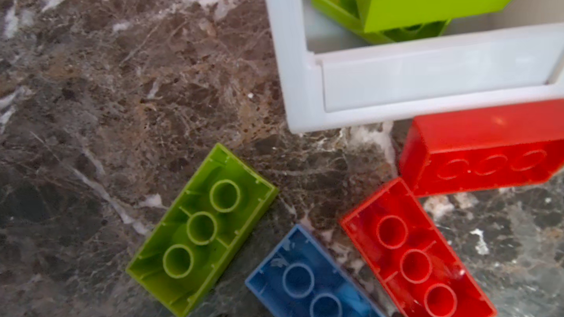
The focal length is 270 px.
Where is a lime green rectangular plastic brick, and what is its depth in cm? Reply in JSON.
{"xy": [180, 262], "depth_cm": 11.6}
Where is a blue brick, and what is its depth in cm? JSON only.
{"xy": [303, 287], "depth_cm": 11.2}
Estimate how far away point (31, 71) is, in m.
0.15
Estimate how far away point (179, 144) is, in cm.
14.0
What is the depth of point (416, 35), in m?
0.13
